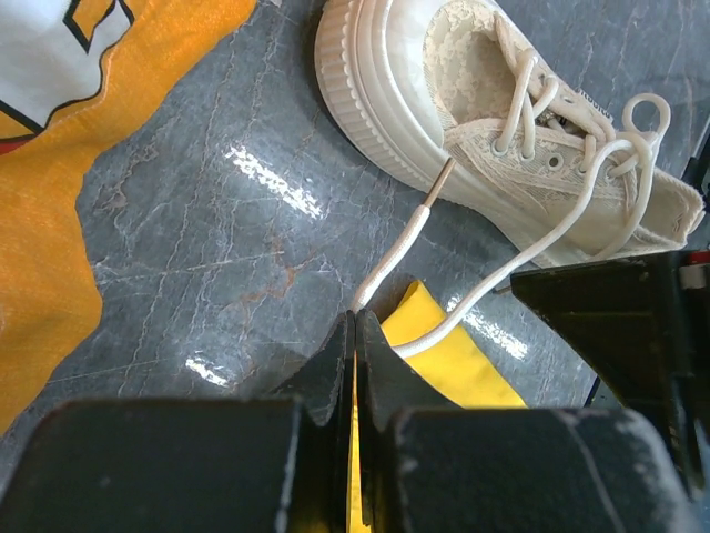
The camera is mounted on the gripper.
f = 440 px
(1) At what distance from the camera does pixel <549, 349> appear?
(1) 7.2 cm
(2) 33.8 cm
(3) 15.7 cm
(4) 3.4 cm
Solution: (2) 33.8 cm
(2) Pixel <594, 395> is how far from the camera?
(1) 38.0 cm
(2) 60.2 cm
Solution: (1) 38.0 cm
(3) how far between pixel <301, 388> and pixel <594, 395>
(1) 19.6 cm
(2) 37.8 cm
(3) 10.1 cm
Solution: (2) 37.8 cm
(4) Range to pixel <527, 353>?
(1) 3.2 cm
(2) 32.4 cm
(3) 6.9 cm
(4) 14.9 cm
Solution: (2) 32.4 cm
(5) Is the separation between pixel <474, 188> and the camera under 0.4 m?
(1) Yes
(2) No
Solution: (1) Yes
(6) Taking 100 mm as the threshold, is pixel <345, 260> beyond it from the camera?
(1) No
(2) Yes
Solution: (2) Yes
